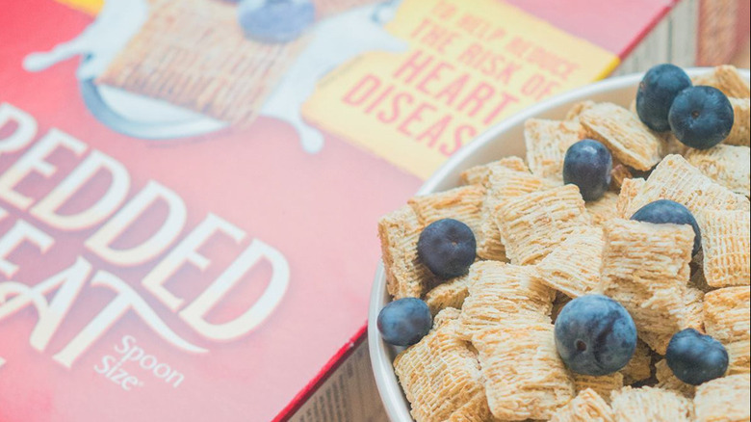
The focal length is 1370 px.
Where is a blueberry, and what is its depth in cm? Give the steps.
Position in the image: (595, 335)
Endpoints: (561, 310), (628, 360)
Span in pixels = √((628 − 561)² + (360 − 310)²) = 84 px
Real span ≈ 1.6 cm
Depth = focal length × real span ÷ span in pixels = 1370 × 1.6 ÷ 84 = 26.1 cm
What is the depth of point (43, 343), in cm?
32.7
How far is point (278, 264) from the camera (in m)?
0.342
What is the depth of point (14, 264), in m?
0.342
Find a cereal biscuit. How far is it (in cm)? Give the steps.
Position in the image: (649, 276)
Endpoints: (636, 222), (663, 353)
Span in pixels = √((663 − 636)² + (353 − 222)²) = 134 px
Real span ≈ 2.6 cm
Depth = focal length × real span ÷ span in pixels = 1370 × 2.6 ÷ 134 = 26.6 cm
